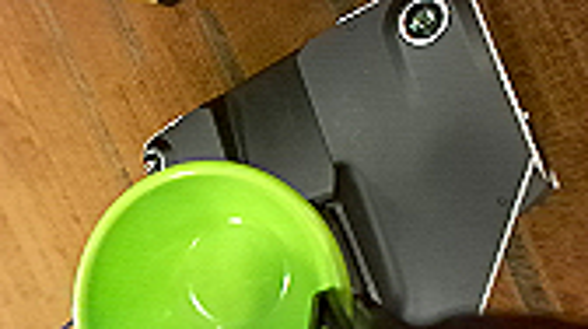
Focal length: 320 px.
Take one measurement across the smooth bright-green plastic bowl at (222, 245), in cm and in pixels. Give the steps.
Actual span ≈ 11.6 cm
Opposite edges: (85, 245), (337, 245)
Apparent span = 337 - 85 = 252 px
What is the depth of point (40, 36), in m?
1.182
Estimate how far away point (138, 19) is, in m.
0.947
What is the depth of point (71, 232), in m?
1.400
